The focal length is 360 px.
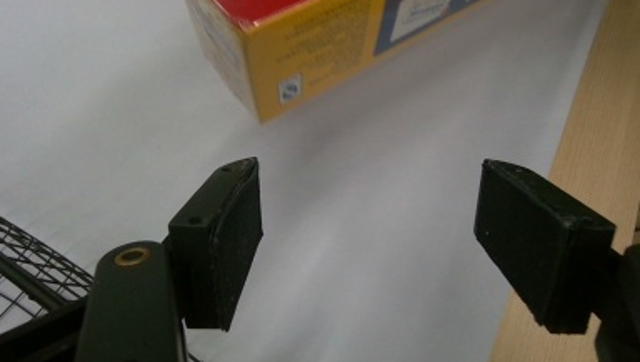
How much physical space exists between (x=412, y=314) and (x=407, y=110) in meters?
0.127

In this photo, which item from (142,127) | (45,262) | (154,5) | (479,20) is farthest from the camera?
(479,20)

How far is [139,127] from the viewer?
0.218 metres

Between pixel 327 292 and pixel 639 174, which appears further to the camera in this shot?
pixel 639 174

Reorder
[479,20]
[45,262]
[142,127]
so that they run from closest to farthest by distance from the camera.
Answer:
[45,262]
[142,127]
[479,20]

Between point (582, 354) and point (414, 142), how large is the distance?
0.159 meters

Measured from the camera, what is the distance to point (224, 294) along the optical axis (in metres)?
0.076

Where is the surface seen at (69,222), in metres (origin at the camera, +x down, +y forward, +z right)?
(0.022, 0.195, -0.132)

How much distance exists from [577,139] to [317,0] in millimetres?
241

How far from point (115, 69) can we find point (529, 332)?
299mm

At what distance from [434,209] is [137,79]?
0.200m

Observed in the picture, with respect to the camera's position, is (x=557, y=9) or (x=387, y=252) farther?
(x=557, y=9)

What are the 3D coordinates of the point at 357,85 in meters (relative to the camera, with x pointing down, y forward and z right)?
(-0.064, 0.242, 0.025)

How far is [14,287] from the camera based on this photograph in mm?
181

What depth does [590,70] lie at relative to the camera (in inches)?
11.34

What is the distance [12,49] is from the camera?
9.10 inches

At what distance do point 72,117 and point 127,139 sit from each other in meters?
0.036

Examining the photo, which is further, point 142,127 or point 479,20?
point 479,20

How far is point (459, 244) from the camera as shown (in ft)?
0.678

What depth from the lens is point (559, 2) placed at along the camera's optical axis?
0.957 feet

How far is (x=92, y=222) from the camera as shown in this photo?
0.195 m

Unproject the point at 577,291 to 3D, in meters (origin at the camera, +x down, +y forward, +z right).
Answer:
(0.022, 0.070, 0.051)

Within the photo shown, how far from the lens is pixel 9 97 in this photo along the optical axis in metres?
0.219
